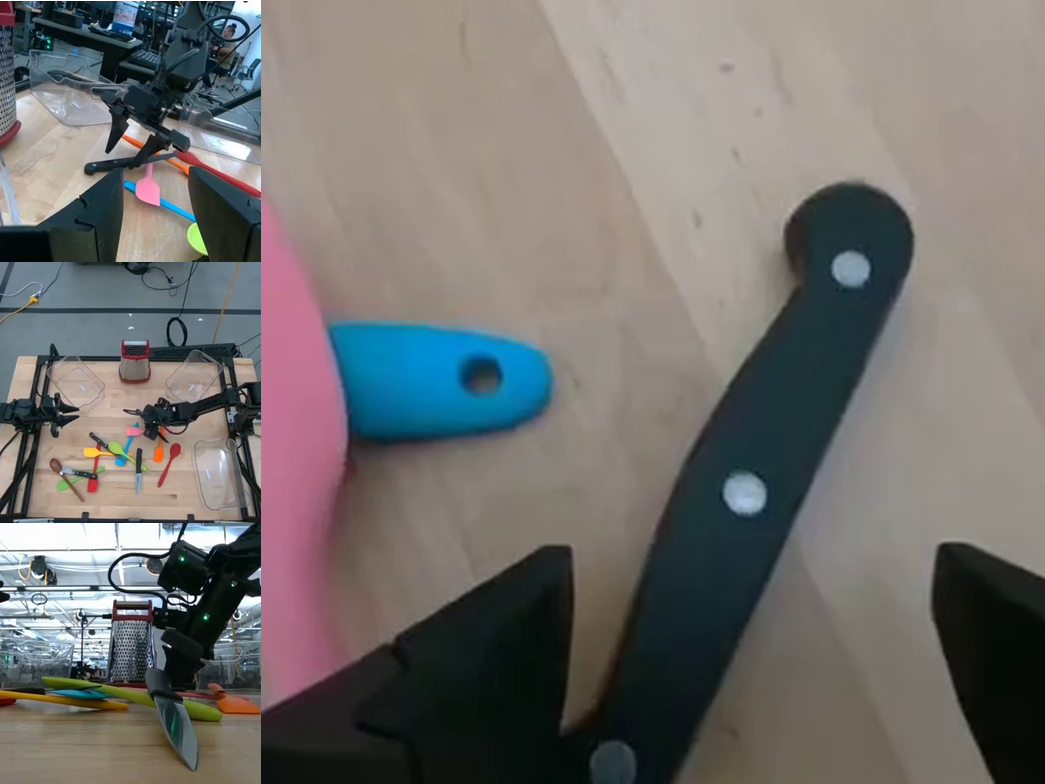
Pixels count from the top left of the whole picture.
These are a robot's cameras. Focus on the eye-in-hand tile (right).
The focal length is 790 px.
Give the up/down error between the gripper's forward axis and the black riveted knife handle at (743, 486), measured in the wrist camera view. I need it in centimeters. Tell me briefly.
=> 1.2 cm up relative to the gripper axis.
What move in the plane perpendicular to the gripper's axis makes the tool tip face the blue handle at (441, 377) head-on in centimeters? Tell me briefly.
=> Translate 4.6 cm left and 2.3 cm up.
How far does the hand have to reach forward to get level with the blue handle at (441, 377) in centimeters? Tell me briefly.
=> I'd say 1.8 cm.
